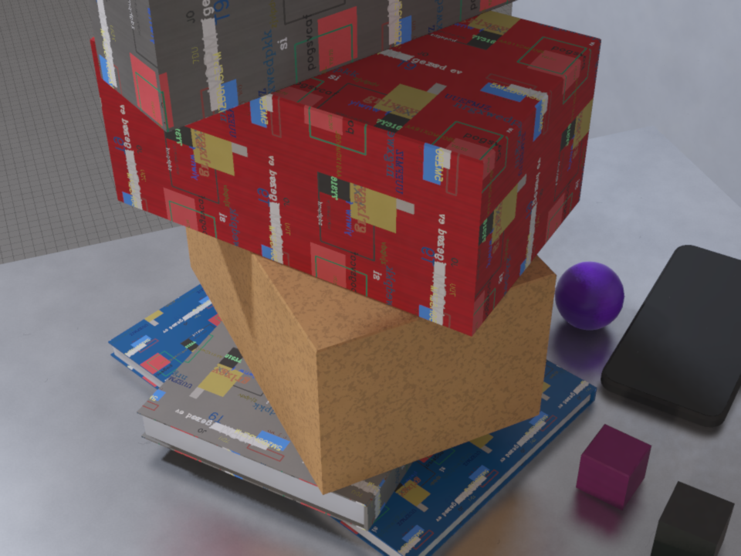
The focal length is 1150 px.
The ball at pixel <589, 295> and the box at pixel <387, 165>: distance, in inches?
Answer:
About 9.0 inches
Where along the depth axis is the cube at pixel <691, 523>, counting from the camera, in inches?
Answer:
About 20.8 inches
What's farther from the viewpoint: the block at pixel <613, 466> or the ball at pixel <589, 295>?
Answer:
The ball
When you look at this photo, can you tell me which of the two, the spot at pixel <638, 381> or the box at pixel <387, 165>, is positioned farther away from the camera that took it?
Answer:
The spot at pixel <638, 381>
Estimate how far from the lens the spot at pixel <113, 447> is. (in inches)
Answer:
About 23.8 inches
how far away is the spot at pixel <323, 449> from the camera in this shot
(in inches)
Answer:
About 20.5 inches
